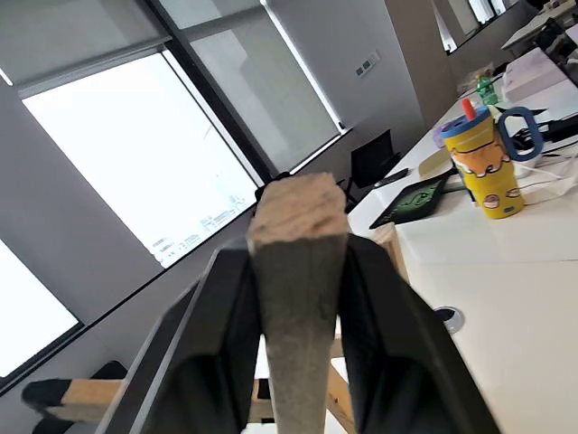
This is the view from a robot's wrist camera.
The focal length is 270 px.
### Work out how far the spot at pixel <79, 287> is from the camera's viewpoint.
1.52 m.

### Work out how far the spot at pixel <76, 57> is from the camera's viewpoint.
1.65 m.

### Work out how far the spot at pixel <77, 214> is from the camera's viewpoint.
1.55 m.

### Work out how far the spot at pixel <554, 278> is from the camera's viewpoint.
0.37 m.

### Work out how far the spot at pixel <6, 126> is from the camera's viewpoint.
1.43 m.

### Work out how far the spot at pixel <65, 45> is from the camera's viewpoint.
1.62 m.

### How far is the spot at pixel <6, 193> from me, looking through this camera?
1.40 m.

